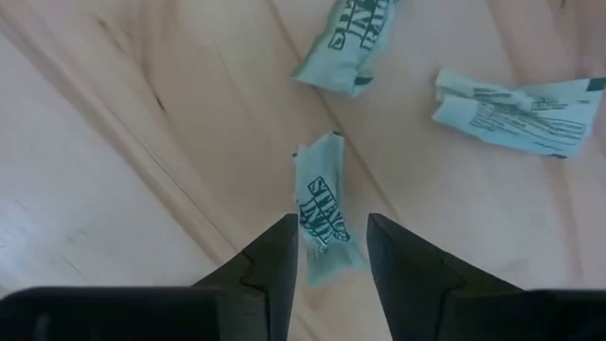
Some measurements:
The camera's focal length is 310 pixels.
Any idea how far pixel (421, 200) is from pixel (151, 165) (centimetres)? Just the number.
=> 10.3
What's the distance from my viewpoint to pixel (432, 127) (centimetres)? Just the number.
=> 11.1
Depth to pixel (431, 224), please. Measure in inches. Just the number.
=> 4.9
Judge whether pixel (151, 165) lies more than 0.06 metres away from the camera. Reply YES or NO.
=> YES
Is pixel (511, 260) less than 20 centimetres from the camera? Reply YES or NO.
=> YES
